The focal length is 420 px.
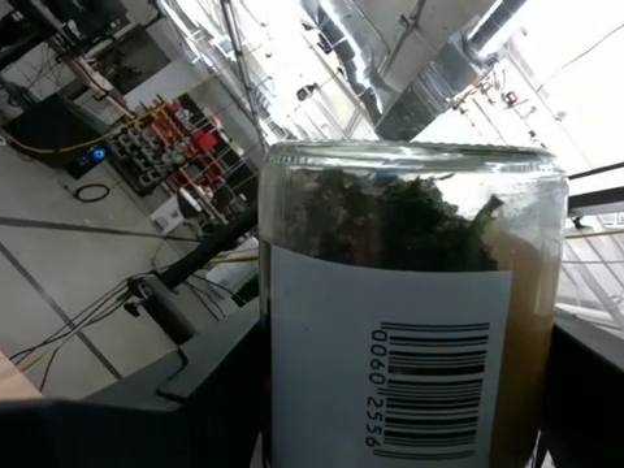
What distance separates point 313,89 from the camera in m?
4.454

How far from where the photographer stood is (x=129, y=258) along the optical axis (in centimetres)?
404.6

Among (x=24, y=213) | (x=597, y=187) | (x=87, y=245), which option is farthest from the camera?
(x=87, y=245)

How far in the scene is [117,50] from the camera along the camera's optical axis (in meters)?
4.426

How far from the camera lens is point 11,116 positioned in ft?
12.553

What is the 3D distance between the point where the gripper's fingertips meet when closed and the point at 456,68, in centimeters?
303.2

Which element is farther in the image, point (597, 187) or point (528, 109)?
point (528, 109)

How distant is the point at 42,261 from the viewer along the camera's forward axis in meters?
2.848

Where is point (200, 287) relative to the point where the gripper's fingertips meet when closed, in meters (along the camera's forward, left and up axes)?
(1.171, 0.343, -0.139)

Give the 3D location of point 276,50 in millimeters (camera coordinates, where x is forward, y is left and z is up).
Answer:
(4480, 359, 1926)

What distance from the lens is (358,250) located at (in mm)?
65

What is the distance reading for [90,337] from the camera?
2623 mm

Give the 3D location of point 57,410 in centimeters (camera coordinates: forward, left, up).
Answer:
(3.8, 2.2, -1.5)

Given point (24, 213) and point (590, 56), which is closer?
point (590, 56)

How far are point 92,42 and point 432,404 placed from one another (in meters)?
4.531

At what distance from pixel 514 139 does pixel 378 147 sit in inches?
127.41

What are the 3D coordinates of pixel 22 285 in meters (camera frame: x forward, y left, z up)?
(2.515, 1.600, -0.288)

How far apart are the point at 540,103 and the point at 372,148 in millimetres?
3051

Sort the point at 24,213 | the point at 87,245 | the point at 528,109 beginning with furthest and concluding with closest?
the point at 87,245 > the point at 24,213 > the point at 528,109

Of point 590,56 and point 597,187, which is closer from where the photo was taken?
point 597,187

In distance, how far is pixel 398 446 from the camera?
0.225ft

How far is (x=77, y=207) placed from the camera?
390.1 cm

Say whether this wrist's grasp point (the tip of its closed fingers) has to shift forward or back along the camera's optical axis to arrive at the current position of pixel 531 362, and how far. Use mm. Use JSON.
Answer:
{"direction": "back", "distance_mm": 39}

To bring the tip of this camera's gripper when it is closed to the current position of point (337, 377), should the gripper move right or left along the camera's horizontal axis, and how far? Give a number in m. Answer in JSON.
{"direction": "left", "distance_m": 0.018}

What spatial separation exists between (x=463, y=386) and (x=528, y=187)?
0.110 ft

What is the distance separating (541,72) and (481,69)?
0.367 m

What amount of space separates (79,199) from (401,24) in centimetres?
320.2
